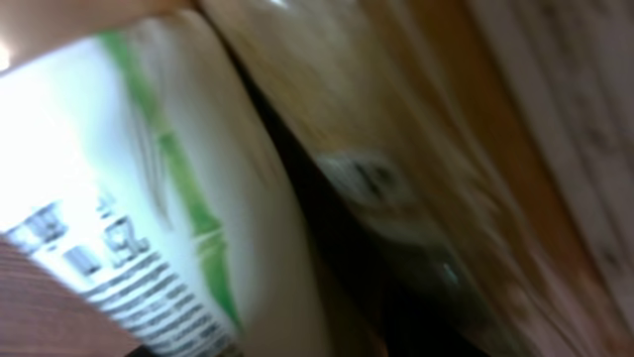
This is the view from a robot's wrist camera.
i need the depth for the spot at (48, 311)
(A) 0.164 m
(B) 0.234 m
(A) 0.164 m
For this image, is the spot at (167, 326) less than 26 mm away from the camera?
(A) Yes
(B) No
(B) No
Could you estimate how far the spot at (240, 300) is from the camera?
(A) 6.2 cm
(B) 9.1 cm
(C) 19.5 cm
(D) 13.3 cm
(A) 6.2 cm
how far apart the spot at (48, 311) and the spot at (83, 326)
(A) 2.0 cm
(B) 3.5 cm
(A) 2.0 cm
